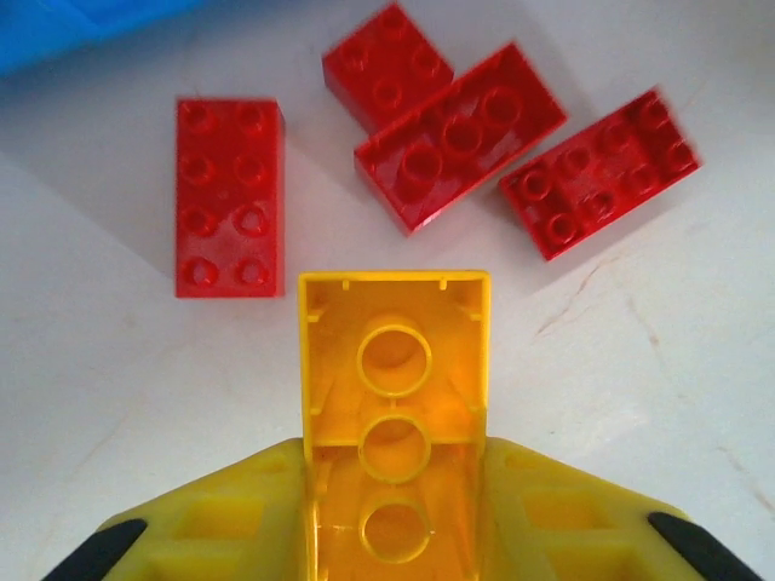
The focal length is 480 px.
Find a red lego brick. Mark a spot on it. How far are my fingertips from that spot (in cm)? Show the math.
Where the fingertips would meet: pixel (396, 466), depth ≈ 9.4 cm
Red lego brick: pixel (230, 139), depth ≈ 14.7 cm
Ahead = object depth − fingertip depth = 14.7 − 9.4 = 5.3 cm
Right of the fingertips ≈ -5.0 cm
Down from the fingertips ≈ -8.1 cm
Distance = √(ahead² + right² + down²) = √(5.3² + (-5.0)² + (-8.1)²) = 10.9 cm
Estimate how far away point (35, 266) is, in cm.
16.2
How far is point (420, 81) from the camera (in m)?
0.15
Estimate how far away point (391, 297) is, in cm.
8.1
